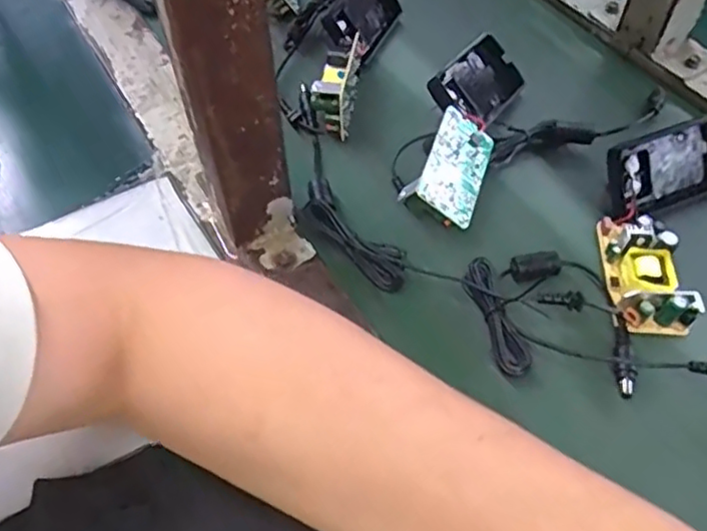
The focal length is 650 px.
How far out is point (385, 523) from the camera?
0.225 metres

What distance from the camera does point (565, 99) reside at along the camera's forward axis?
0.493 m

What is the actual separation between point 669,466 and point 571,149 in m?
0.212

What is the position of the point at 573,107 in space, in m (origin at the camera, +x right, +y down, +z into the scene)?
(0.166, -0.119, 0.492)

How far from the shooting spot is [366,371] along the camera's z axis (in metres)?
0.233

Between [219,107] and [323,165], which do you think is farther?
[323,165]

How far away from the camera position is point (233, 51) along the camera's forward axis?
286 millimetres

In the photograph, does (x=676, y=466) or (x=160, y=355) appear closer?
(x=160, y=355)

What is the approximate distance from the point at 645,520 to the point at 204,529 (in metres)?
0.181

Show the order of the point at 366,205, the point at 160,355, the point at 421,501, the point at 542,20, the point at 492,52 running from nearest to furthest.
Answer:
the point at 421,501
the point at 160,355
the point at 366,205
the point at 492,52
the point at 542,20

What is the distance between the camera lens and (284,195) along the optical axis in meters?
0.376

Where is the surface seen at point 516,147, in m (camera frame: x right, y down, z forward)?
(0.109, -0.079, 0.434)

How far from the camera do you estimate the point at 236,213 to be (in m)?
0.367

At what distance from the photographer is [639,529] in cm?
19.7

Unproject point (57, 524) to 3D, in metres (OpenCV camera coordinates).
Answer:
(-0.132, 0.116, 0.291)

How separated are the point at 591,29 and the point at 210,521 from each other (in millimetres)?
468

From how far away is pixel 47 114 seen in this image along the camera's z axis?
567 millimetres

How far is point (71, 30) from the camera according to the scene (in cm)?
52.5

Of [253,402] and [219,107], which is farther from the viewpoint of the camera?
[219,107]

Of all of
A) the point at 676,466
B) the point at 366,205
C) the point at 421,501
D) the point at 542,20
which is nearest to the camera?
the point at 421,501

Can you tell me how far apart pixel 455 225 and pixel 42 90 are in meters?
0.396

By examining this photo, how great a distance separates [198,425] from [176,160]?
0.233 m

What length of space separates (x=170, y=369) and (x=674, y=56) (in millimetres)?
442
